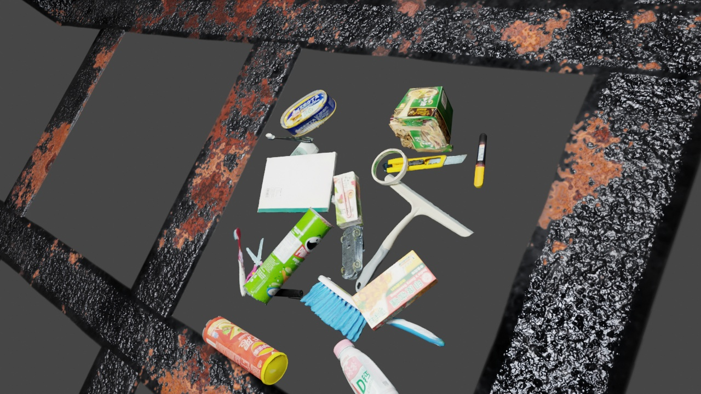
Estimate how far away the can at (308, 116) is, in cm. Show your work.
Edges: (286, 130), (331, 97)
Real span: about 14.4 cm
Span in the image = sqrt((331 - 286)^2 + (130 - 97)^2) = 56 px
Focal length: about 500 px
Distance = focal length * real span / span in the image = 500 * 14.4 / 56 = 128.6 cm
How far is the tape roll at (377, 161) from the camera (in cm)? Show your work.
Edges: (389, 148), (389, 186)
Real span: about 8.3 cm
Span in the image = 186 - 148 = 38 px
Distance = focal length * real span / span in the image = 500 * 8.3 / 38 = 109.2 cm
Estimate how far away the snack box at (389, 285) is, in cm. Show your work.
Edges: (362, 315), (426, 265)
Real span: about 15.8 cm
Span in the image = sqrt((426 - 362)^2 + (315 - 265)^2) = 81 px
Distance = focal length * real span / span in the image = 500 * 15.8 / 81 = 97.5 cm
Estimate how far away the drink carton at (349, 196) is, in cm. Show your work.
Edges: (344, 173), (348, 227)
Real span: about 12.2 cm
Span in the image = sqrt((348 - 344)^2 + (227 - 173)^2) = 54 px
Distance = focal length * real span / span in the image = 500 * 12.2 / 54 = 113.0 cm
